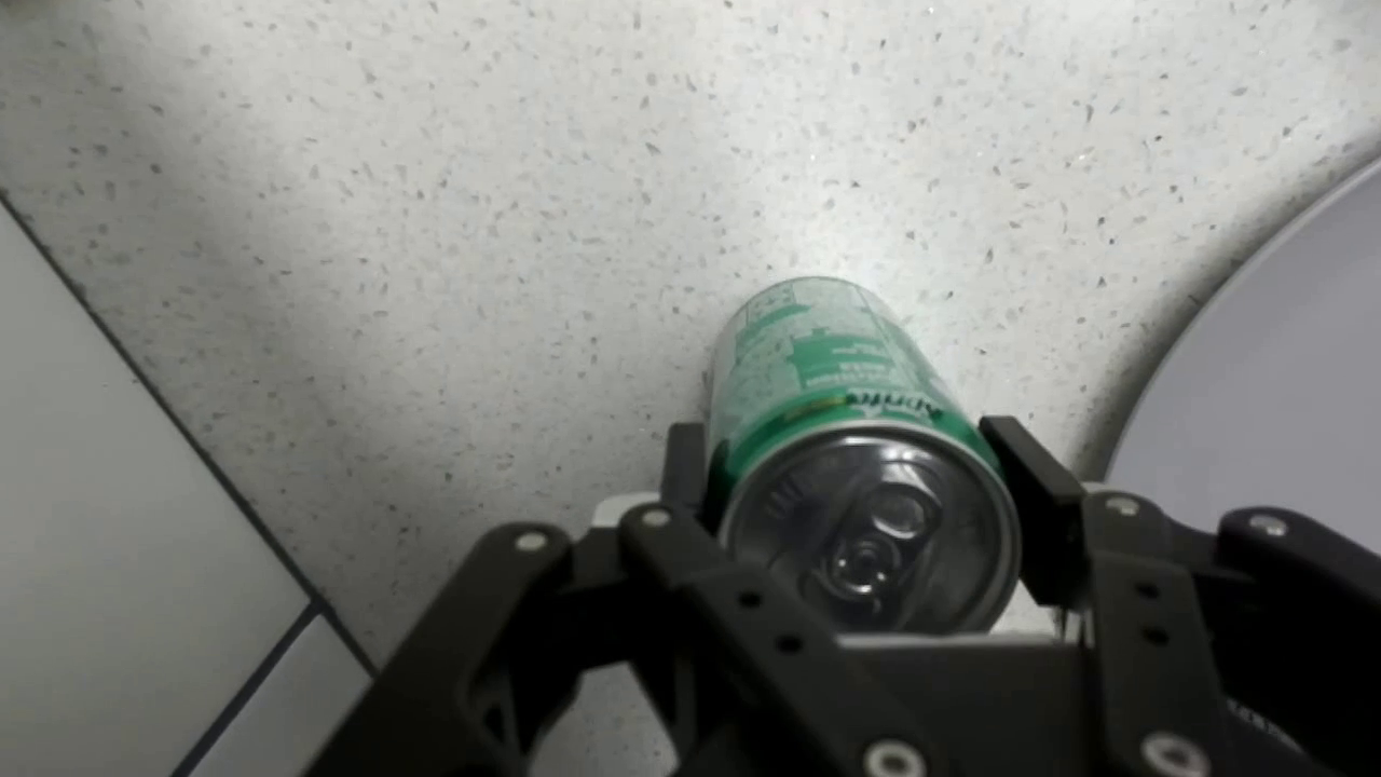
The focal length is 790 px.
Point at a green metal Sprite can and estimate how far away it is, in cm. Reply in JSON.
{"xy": [860, 494], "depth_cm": 13.9}
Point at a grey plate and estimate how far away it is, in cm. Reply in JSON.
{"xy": [1254, 427], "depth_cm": 23.2}
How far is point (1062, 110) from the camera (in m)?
0.21
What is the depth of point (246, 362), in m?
0.25
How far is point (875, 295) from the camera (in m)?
0.22
